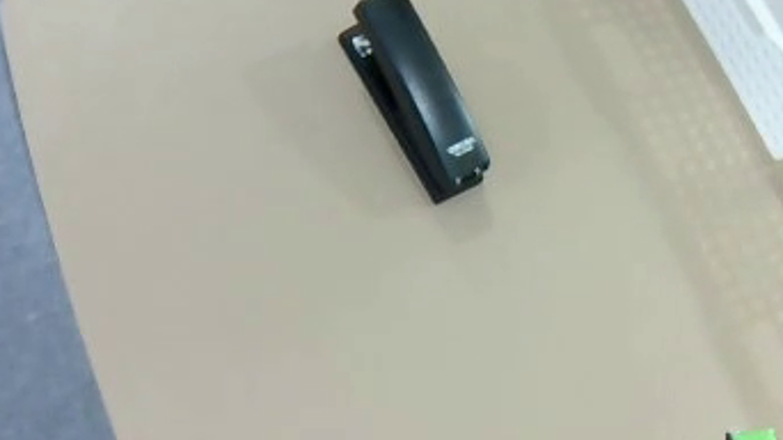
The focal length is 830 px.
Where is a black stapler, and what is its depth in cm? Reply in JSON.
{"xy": [388, 42], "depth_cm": 43.6}
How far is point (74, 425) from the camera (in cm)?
125.0
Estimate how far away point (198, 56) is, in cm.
47.0
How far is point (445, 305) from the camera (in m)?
0.453
